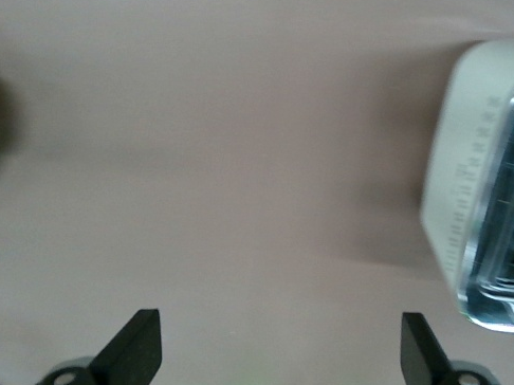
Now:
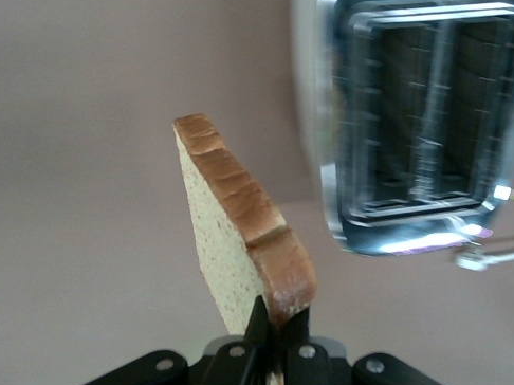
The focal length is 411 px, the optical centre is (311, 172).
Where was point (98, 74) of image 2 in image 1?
[266, 115]
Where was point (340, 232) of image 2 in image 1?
[464, 297]
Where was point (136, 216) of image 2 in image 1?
[252, 242]
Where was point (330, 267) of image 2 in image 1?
hidden
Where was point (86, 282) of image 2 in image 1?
[187, 292]
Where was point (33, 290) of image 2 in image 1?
[141, 287]
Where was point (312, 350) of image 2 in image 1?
on the gripper
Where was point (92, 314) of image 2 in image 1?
[180, 323]
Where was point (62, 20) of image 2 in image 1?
[255, 68]
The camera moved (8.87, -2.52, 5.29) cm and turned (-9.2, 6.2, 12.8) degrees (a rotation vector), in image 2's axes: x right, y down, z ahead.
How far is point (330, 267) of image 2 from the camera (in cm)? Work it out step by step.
In image 1: hidden, so can't triangulate
Depth by eye: about 59.2 cm
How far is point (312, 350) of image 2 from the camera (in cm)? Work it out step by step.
In image 1: it moves with the camera, so can't triangulate
Depth by eye: about 11.8 cm
